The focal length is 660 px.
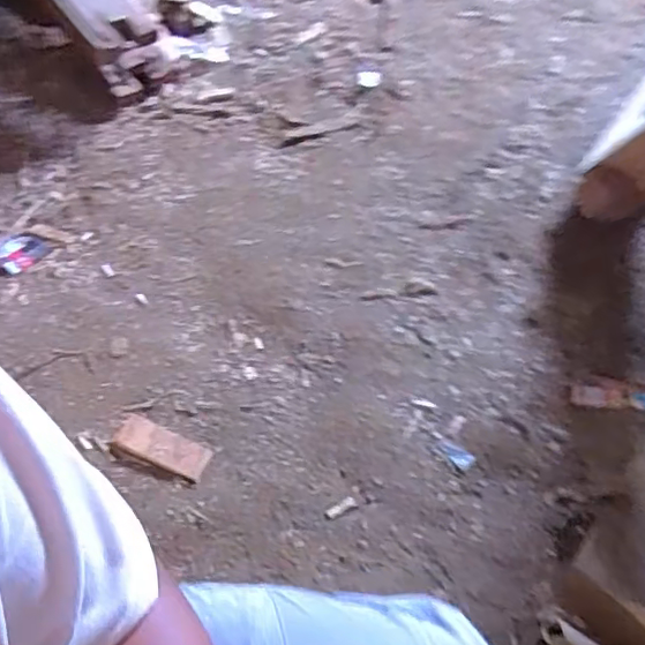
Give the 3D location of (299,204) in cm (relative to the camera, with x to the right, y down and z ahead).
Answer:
(-5.5, -19.4, 121.1)

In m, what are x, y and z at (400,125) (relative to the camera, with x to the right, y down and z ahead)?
(0.122, -0.346, 1.340)

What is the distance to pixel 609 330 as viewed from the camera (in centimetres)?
105.7

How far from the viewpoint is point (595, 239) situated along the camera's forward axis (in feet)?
3.862

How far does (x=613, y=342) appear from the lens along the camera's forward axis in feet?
3.429

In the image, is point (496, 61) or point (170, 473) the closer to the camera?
point (170, 473)

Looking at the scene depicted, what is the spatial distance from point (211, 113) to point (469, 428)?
804 mm

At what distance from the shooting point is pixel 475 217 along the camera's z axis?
1206 mm

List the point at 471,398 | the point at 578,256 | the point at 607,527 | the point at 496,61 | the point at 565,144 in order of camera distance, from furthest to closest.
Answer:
1. the point at 496,61
2. the point at 565,144
3. the point at 578,256
4. the point at 471,398
5. the point at 607,527

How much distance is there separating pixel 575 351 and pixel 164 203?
28.10 inches

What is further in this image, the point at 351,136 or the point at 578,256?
the point at 351,136

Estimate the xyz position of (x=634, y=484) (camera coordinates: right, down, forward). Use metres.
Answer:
(0.373, 0.212, 0.897)

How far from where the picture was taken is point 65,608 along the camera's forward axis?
0.838 ft

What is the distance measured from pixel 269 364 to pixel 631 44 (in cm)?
95.0

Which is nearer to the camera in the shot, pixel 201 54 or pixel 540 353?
pixel 540 353

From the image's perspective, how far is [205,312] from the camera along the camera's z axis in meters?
1.081

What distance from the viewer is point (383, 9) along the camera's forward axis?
155.1cm

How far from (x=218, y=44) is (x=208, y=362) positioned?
805mm

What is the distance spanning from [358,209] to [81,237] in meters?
0.489

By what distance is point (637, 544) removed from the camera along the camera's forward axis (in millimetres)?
848

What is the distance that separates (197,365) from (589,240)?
0.644 metres

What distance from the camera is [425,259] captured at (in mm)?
1159

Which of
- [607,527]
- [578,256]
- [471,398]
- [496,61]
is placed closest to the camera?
[607,527]
